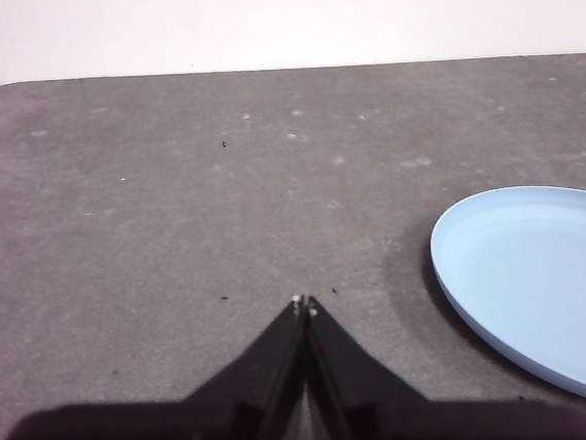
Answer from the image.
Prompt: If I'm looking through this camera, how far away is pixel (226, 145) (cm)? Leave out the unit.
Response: 51.4

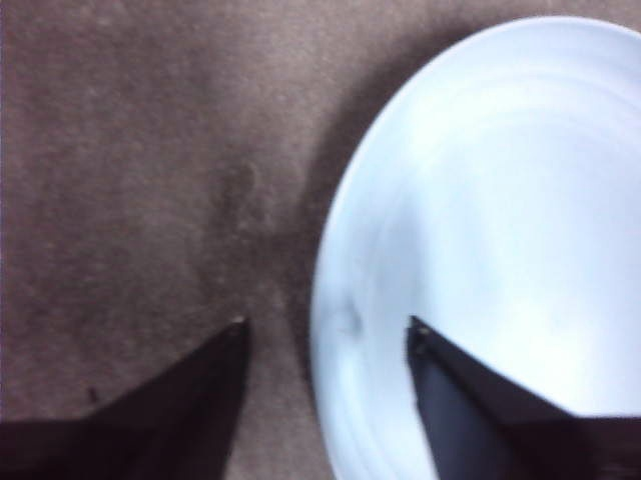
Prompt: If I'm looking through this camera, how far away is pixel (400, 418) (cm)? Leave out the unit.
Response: 15.2

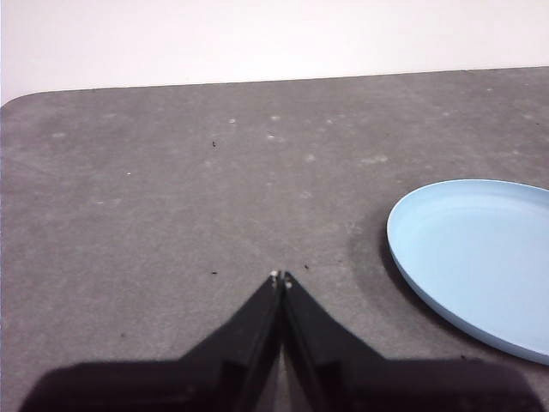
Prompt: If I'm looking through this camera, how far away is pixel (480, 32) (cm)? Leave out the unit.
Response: 78.0

